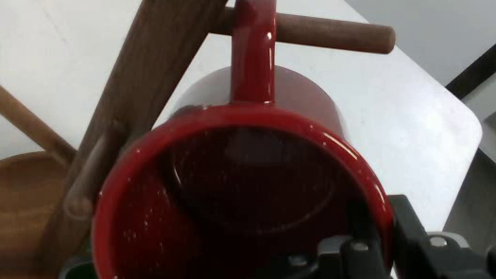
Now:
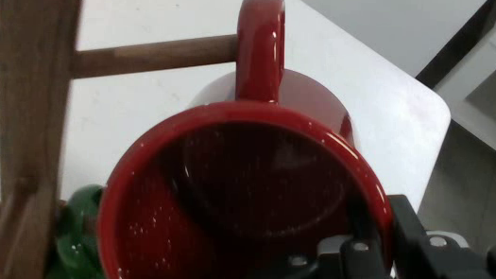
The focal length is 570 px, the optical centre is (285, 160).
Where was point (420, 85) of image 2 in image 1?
[454, 99]
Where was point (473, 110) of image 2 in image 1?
[491, 132]
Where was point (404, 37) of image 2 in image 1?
[432, 51]
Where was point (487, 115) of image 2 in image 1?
out of view
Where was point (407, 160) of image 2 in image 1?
[437, 172]
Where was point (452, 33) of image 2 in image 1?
[480, 52]
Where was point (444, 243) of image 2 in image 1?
on the gripper
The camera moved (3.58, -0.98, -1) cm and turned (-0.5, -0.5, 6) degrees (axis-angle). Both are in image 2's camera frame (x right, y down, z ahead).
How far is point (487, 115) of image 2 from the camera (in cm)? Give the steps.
Same point in image 1: out of view, so can't triangulate
Depth ≈ 128.3 cm
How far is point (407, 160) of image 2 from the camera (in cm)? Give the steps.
Same point in image 1: (437, 172)
Lens distortion: small
Corrected for the turn = (437, 172) rotated by (0.5, 0.5, -6) degrees = (442, 151)
Disparity in x = 442 - 407 = 35 px
Pixels from centre = 442 - 285 = 157 px
Depth = (focal length · move right - pixels from centre · move ahead) / disparity = (570 · 3.58 - 157 · (-1)) / 35 = (2040.6 - (-157)) / 35 = 2197.6 / 35 = 62.8 cm
